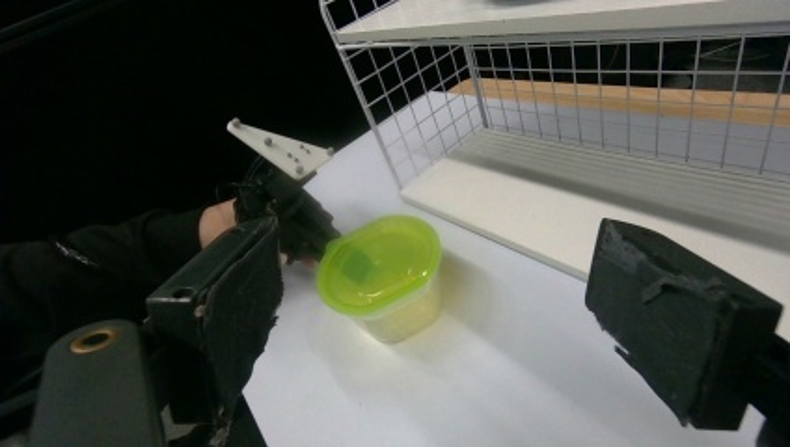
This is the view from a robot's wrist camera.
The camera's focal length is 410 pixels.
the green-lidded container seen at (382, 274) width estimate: 10 cm
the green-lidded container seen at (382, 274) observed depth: 33 cm
